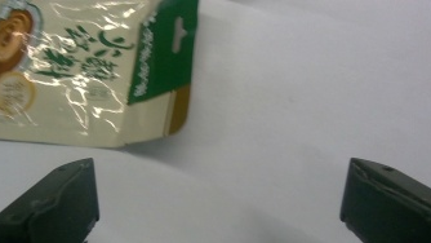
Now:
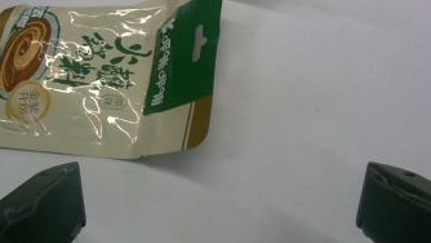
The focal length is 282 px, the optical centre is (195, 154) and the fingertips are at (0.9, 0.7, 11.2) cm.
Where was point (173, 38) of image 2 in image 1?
[155, 32]
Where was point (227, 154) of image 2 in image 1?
[207, 140]
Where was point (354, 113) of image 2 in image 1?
[325, 103]
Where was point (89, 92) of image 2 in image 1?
[74, 84]
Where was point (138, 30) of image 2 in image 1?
[121, 23]
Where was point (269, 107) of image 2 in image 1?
[245, 97]
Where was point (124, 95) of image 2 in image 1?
[108, 86]
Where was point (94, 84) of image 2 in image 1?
[79, 76]
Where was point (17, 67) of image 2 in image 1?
[0, 59]
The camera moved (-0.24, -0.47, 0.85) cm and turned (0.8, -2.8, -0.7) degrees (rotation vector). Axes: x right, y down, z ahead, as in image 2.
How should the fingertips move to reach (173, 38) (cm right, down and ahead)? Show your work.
Match in image 1: (155, 32)
Lens distortion: small
Corrected for the turn = (155, 32) rotated by (-0.8, 2.8, 0.7) degrees = (171, 37)
Parallax in x = 171 − 173 = -2 px, too small to triangulate
Depth ≈ 16.6 cm
Right of the camera = (x − centre x) × depth ÷ focal length = (173 − 195) × 16.6 ÷ 282 = -1.3 cm
Down from the camera = (y − centre y) × depth ÷ focal length = (38 − 154) × 16.6 ÷ 282 = -6.8 cm
From the fingertips = (right, down, depth) − fingertips = (-1.3, -6.8, 16.6) − (0.9, 0.7, 11.2) = (-2.2, -7.5, 5.4) cm
Between the fingers? no
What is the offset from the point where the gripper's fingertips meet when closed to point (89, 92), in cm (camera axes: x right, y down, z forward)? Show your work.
Match in image 1: (74, 84)
Lens distortion: small
Corrected for the turn = (74, 84) rotated by (-0.8, 2.8, 0.7) degrees = (91, 88)
Parallax in y = 88 − 92 = -4 px, too small to triangulate
Depth ≈ 16.8 cm
Right of the camera = (x − centre x) × depth ÷ focal length = (89 − 195) × 16.8 ÷ 282 = -6.3 cm
Down from the camera = (y − centre y) × depth ÷ focal length = (92 − 154) × 16.8 ÷ 282 = -3.7 cm
From the fingertips = (right, down, depth) − fingertips = (-6.3, -3.7, 16.8) − (0.9, 0.7, 11.2) = (-7.2, -4.4, 5.6) cm
Between the fingers? no
